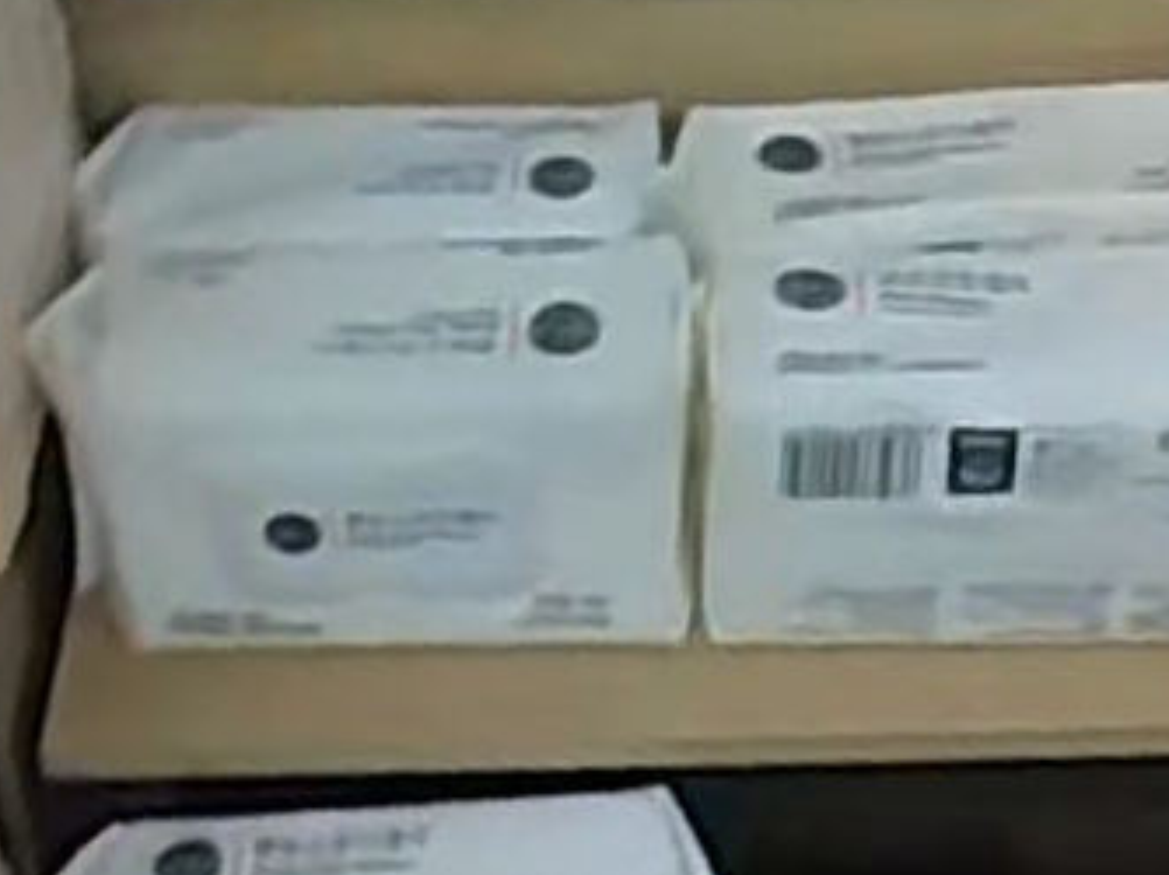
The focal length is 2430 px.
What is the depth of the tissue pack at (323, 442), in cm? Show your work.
Edges: (31, 360), (692, 344)
Actual span ≈ 20.5 cm
Span in pixels = √((692 − 31)² + (360 − 344)²) = 661 px
Depth = focal length × actual span / span in pixels = 2430 × 20.5 / 661 = 75.4 cm
